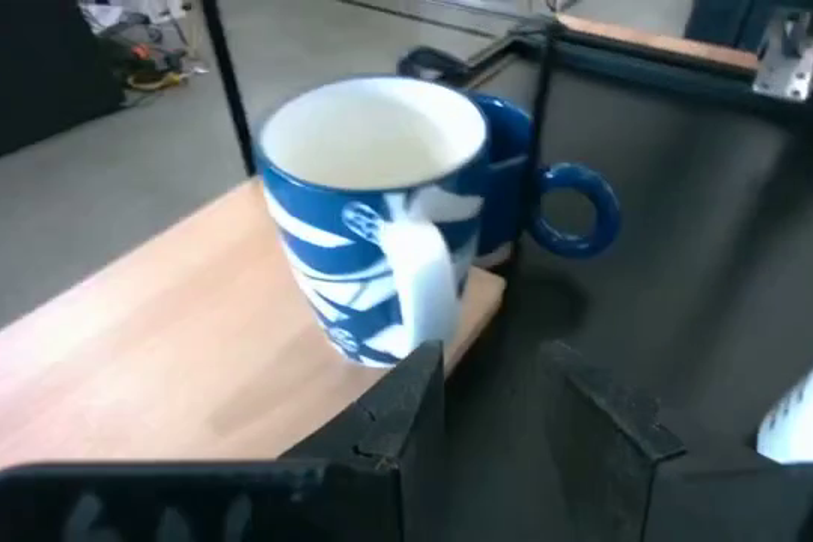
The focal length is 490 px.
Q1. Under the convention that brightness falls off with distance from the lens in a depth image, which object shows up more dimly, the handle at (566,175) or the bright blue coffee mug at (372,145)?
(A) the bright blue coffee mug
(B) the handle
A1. (B) the handle

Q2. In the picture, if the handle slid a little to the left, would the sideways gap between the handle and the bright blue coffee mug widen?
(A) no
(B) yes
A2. (A) no

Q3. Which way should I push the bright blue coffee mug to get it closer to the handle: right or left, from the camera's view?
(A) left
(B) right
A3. (B) right

